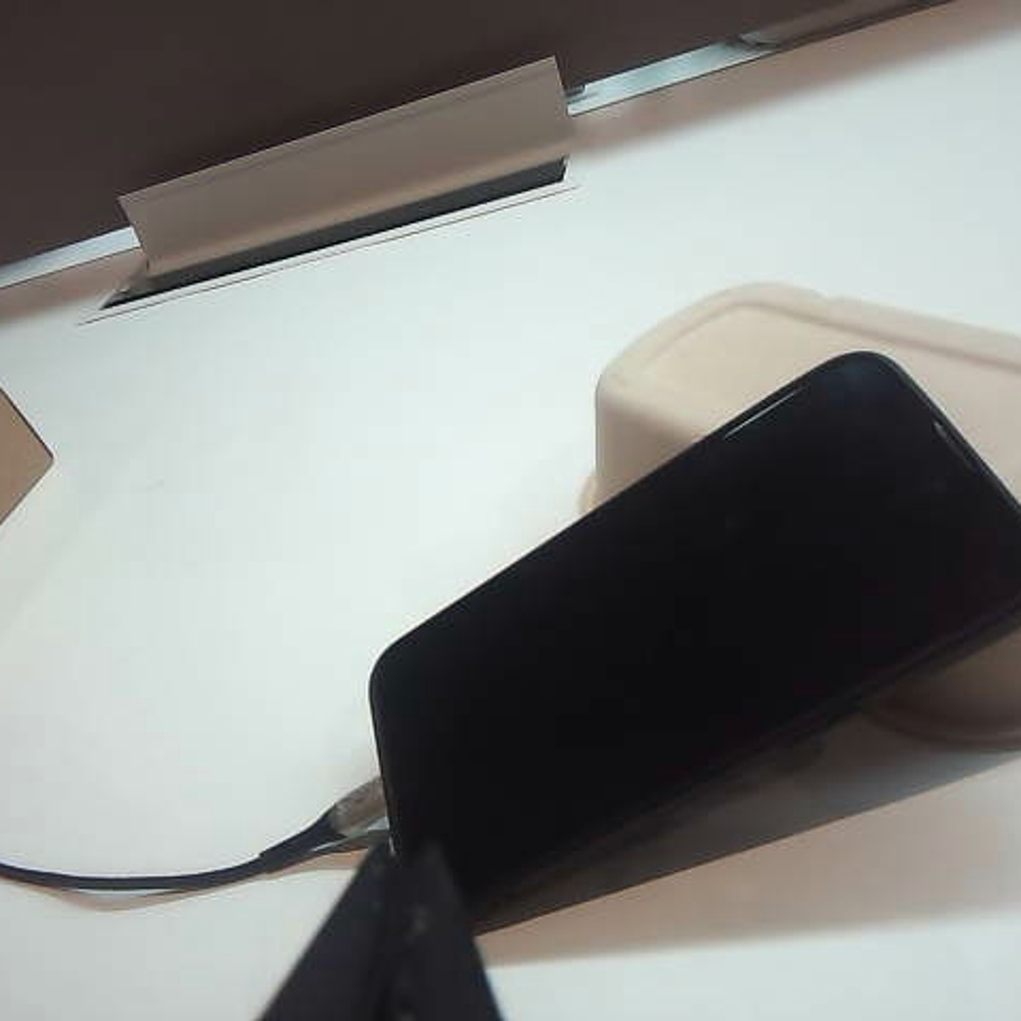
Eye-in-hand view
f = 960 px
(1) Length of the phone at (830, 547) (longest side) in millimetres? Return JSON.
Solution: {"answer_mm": 164}
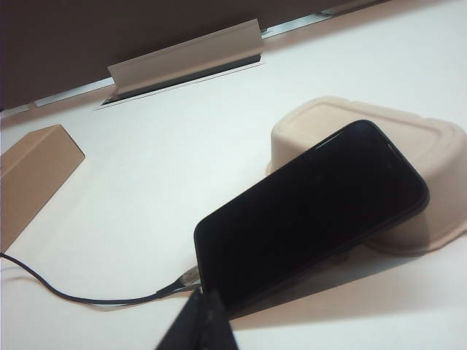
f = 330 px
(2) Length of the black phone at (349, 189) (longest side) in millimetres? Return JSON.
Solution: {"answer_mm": 165}
